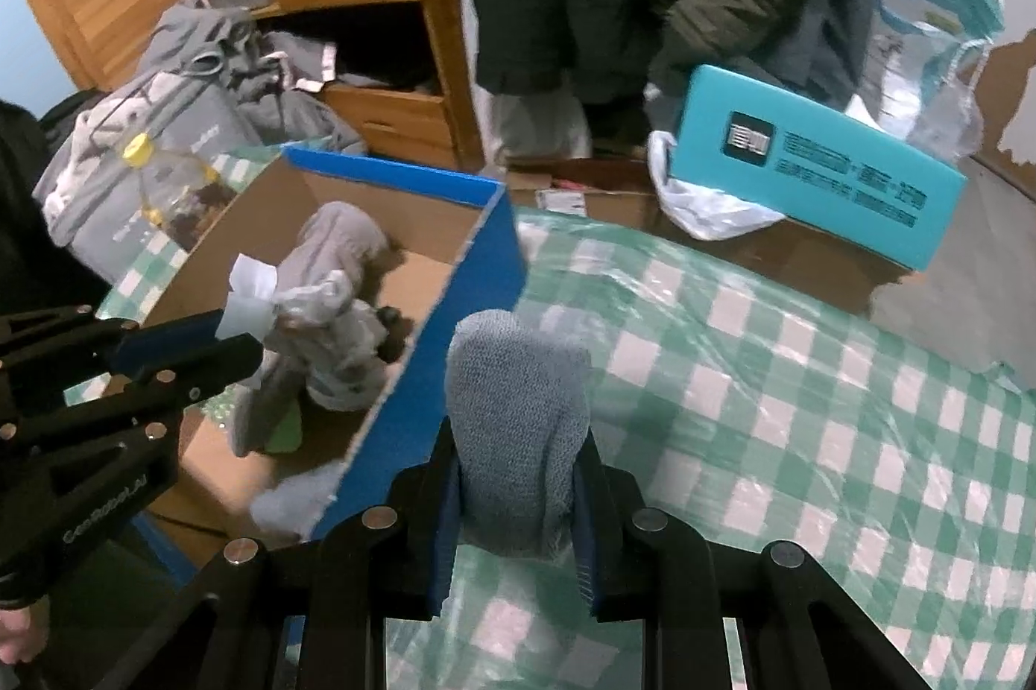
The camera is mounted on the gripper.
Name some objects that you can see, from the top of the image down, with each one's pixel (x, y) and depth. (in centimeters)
- teal box: [805, 160], 39.0 cm
- plastic bottle: [182, 195], 31.1 cm
- white plastic bag: [704, 213], 46.5 cm
- blue cardboard box: [453, 235], 34.5 cm

